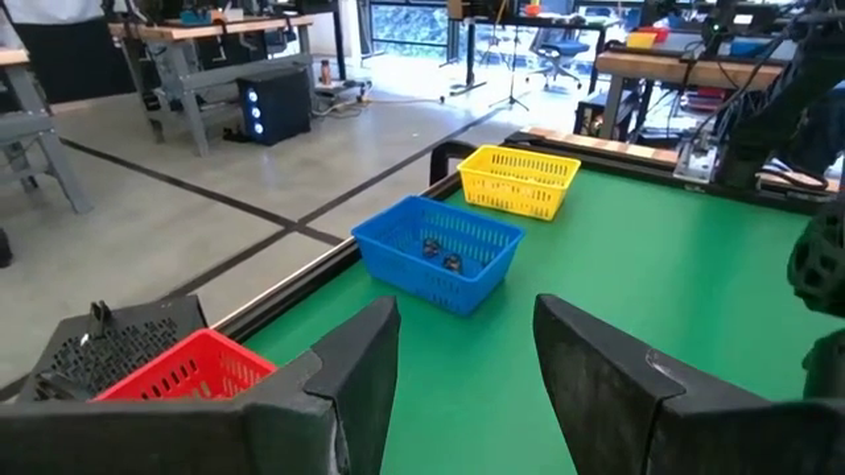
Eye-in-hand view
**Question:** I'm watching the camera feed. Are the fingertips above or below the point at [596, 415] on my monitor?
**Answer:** above

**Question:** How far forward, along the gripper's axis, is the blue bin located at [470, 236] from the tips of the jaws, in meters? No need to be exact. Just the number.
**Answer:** 0.39

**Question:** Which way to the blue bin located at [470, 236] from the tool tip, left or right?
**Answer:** right

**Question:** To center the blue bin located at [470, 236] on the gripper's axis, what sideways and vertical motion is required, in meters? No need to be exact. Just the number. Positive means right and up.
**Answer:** [0.04, -0.11]

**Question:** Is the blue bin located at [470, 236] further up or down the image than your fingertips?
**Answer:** up

